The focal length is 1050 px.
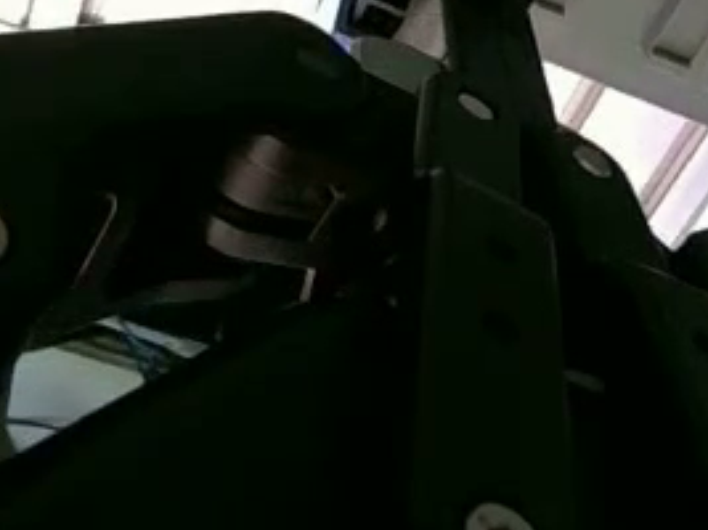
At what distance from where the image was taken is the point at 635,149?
349 millimetres

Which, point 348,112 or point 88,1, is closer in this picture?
point 348,112

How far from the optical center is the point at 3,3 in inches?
13.12

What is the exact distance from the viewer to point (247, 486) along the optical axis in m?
0.073

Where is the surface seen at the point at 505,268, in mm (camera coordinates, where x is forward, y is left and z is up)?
(92, -13, 0)

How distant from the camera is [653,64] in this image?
1.027ft

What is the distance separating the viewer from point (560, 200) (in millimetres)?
118

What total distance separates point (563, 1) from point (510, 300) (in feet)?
0.758

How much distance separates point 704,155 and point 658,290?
266mm

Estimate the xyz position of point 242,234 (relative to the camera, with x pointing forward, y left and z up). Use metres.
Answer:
(0.110, 0.011, 0.003)

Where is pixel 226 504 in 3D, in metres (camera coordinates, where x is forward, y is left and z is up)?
(0.071, 0.008, -0.015)

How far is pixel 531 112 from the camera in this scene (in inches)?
5.13

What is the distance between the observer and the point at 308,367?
0.084 metres

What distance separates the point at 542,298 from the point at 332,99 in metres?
0.032

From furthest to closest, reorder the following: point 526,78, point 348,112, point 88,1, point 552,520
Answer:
point 88,1 → point 526,78 → point 348,112 → point 552,520

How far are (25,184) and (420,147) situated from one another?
44 millimetres

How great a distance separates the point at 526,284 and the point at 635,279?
16mm

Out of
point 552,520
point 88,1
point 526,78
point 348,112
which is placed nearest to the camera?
point 552,520

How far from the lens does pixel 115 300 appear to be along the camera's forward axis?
10.3cm

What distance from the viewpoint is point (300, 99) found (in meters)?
0.106

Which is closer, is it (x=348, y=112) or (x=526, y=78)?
(x=348, y=112)

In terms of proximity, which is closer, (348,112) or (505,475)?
(505,475)
